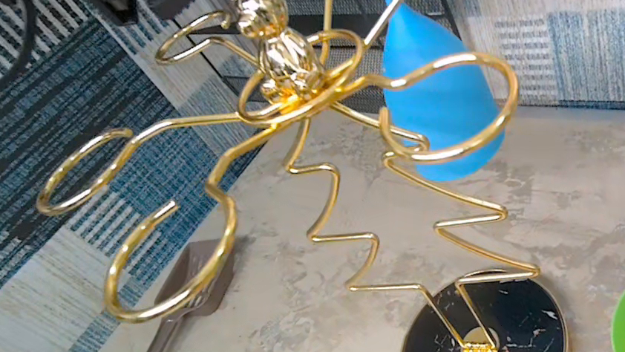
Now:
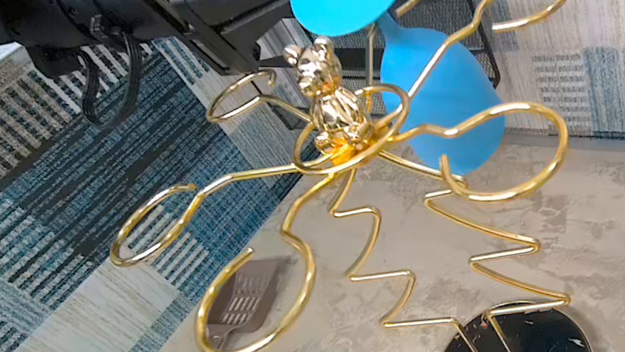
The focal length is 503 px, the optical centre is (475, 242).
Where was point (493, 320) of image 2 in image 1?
[462, 289]
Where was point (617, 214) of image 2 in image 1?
[582, 183]
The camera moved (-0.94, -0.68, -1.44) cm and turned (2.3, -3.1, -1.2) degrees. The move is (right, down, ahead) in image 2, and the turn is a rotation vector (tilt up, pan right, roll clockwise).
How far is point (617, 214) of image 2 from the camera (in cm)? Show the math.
Match in image 1: (582, 183)
Lens distortion: small
Corrected for the turn = (582, 183) rotated by (-2.3, 3.1, 1.2) degrees = (611, 205)
Disparity in y = 205 - 214 = -9 px, too small to triangulate
Estimated depth: about 55.3 cm
